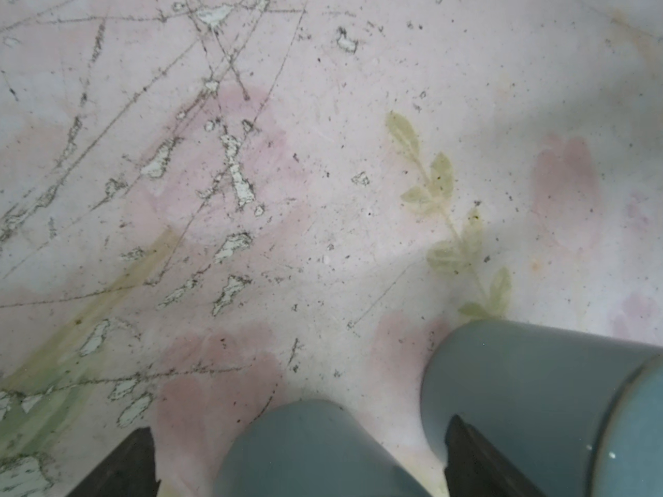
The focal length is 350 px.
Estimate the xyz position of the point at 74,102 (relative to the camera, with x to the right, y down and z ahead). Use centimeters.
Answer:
(-10.4, -5.5, 13.2)

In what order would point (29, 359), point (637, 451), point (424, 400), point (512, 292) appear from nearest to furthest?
point (637, 451), point (29, 359), point (424, 400), point (512, 292)

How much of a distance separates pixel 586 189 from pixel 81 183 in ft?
0.88

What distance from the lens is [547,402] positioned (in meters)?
0.12

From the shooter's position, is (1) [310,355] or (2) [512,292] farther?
(2) [512,292]

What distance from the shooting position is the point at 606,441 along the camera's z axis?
0.10 m

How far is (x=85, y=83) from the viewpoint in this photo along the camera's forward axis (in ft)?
0.44

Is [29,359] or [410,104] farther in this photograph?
[410,104]

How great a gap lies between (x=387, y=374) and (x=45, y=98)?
185 mm

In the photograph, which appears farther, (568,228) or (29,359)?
(568,228)

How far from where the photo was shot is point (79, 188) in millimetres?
131

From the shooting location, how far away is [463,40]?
199 mm

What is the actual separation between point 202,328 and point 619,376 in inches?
5.68

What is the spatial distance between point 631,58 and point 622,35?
1.4cm

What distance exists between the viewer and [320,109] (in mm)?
168

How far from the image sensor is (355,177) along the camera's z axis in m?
0.17

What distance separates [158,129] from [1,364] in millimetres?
104

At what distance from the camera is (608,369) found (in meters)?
0.12

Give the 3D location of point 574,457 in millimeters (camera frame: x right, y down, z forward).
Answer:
(69, 56, 106)

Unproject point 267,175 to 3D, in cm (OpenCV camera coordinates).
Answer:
(-3.0, -3.1, 15.8)

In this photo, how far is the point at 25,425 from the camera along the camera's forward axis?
12.1 cm

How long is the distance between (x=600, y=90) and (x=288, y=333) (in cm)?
23.8

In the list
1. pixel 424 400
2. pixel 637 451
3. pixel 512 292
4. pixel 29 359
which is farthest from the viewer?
pixel 512 292
